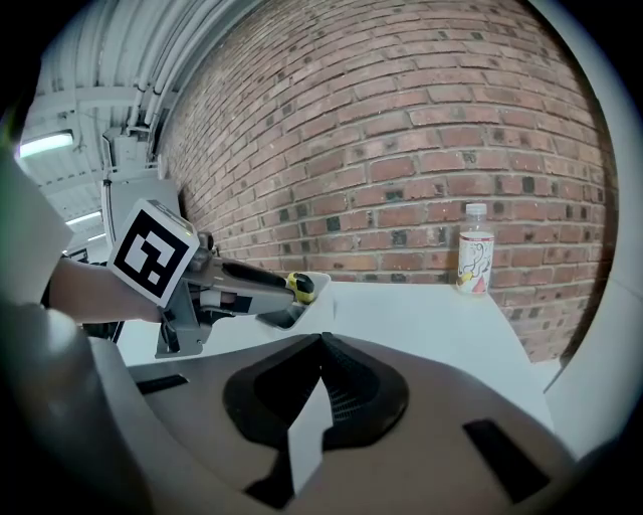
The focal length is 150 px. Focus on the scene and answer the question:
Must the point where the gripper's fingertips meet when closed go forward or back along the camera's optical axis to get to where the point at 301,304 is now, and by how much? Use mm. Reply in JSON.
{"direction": "forward", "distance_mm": 120}

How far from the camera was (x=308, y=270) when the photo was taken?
51.0 centimetres

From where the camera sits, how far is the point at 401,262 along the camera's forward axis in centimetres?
36.3

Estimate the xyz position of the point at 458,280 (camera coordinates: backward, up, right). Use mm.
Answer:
(-248, -42, 279)

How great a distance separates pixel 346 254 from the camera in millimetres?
431

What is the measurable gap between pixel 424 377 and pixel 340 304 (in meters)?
0.284

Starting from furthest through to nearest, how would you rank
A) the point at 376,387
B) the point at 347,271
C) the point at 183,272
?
the point at 347,271
the point at 183,272
the point at 376,387

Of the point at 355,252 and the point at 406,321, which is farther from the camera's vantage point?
the point at 355,252

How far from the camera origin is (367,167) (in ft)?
1.086

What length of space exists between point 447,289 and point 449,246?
3.94 inches

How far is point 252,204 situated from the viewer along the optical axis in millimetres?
544

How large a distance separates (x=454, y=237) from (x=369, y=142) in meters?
0.304

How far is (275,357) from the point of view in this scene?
7.0 cm

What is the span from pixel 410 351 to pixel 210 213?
3.293 feet

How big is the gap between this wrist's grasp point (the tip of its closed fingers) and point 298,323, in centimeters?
8.8

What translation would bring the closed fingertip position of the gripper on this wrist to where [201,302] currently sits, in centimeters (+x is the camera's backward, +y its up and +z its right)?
(-1.6, 1.1, -11.1)

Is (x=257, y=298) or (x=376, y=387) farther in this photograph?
(x=257, y=298)

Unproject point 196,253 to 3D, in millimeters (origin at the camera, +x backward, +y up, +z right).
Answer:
(-115, 5, -115)

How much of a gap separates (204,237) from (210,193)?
786 millimetres

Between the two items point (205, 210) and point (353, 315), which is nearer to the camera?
point (353, 315)

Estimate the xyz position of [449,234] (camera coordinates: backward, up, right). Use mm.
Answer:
(-290, 57, 294)

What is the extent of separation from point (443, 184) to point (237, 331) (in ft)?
1.822

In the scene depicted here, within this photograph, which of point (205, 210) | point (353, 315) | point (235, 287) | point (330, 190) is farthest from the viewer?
point (205, 210)

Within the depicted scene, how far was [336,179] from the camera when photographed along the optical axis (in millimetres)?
376

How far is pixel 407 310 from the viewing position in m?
0.255

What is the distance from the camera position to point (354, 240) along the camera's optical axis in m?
0.407

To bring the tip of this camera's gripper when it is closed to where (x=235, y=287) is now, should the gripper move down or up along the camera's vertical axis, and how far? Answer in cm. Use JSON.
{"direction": "up", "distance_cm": 2.6}
